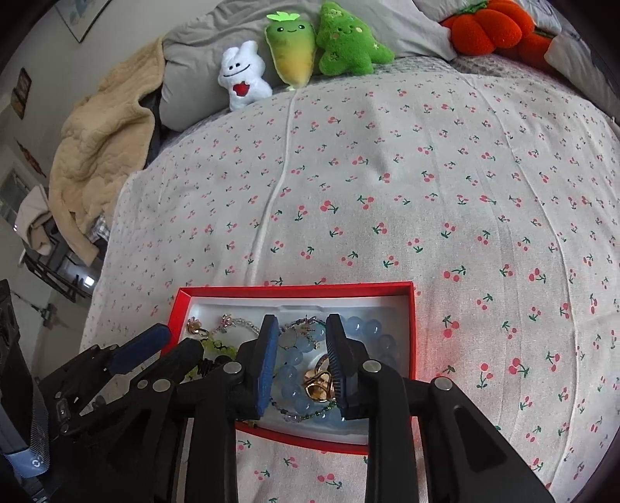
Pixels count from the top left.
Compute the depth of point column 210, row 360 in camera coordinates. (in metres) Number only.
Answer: 0.157
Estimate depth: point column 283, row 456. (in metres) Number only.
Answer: 0.136
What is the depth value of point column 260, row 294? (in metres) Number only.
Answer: 0.162
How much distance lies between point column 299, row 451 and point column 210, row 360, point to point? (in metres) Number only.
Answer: 0.097
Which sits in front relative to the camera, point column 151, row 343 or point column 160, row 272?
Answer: point column 151, row 343
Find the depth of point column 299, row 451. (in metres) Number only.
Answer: 0.134
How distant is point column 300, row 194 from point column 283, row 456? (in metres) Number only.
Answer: 0.250
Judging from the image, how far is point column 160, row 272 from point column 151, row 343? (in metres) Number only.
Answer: 0.192
